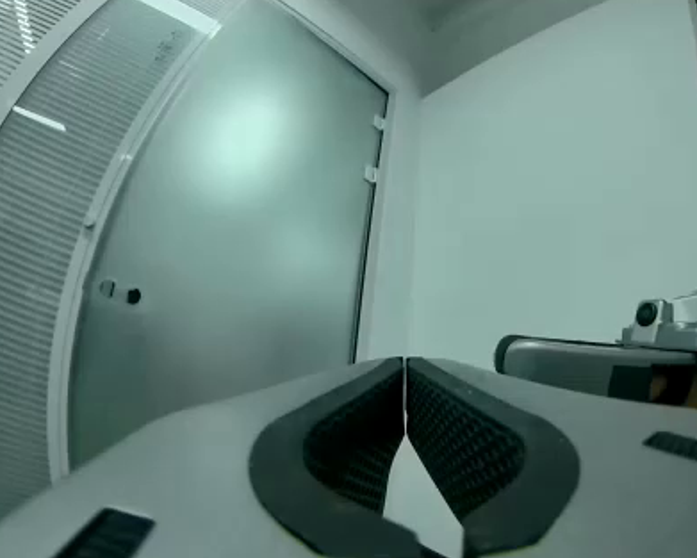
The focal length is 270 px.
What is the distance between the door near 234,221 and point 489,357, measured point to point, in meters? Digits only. 0.934
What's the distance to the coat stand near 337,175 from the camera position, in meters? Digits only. No coat stand in view.
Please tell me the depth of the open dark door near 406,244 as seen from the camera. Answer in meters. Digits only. Not in frame.
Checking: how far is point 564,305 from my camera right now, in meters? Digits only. 0.667
